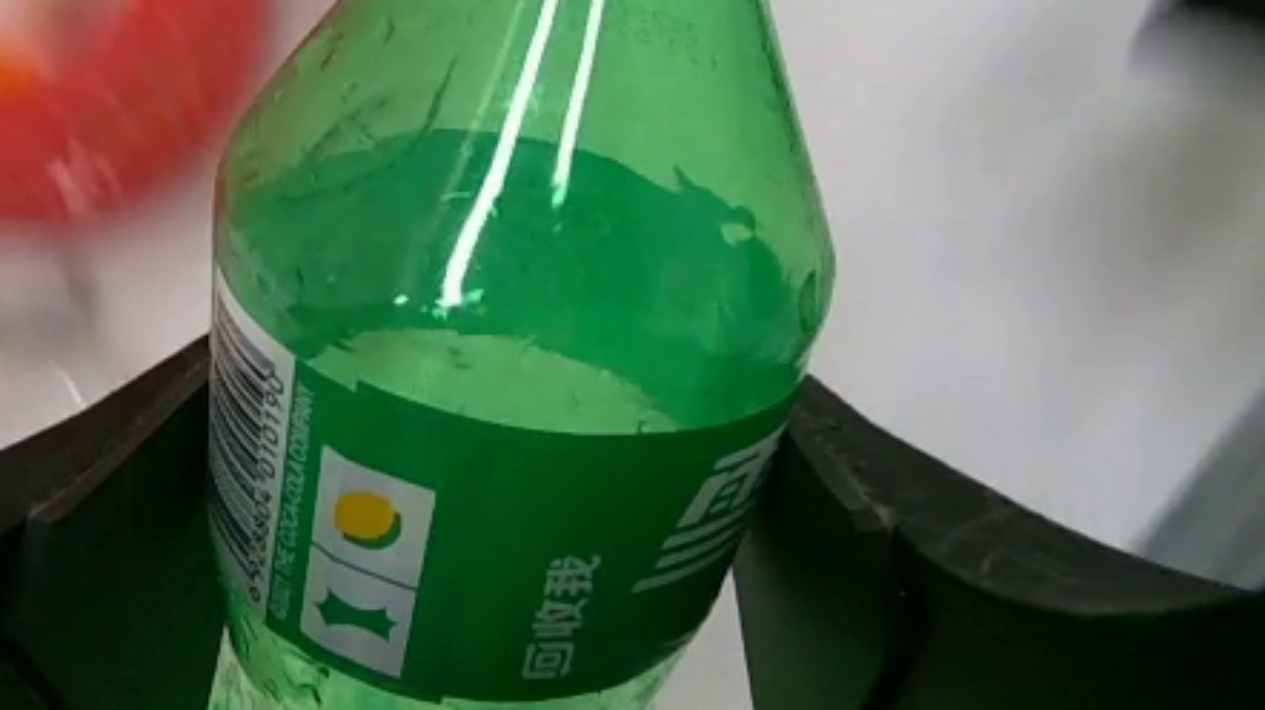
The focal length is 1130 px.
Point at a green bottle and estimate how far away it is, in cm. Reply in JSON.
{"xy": [528, 264], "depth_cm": 8.3}
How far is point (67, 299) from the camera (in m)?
0.388
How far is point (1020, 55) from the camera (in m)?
0.452
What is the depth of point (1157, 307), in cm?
44.2
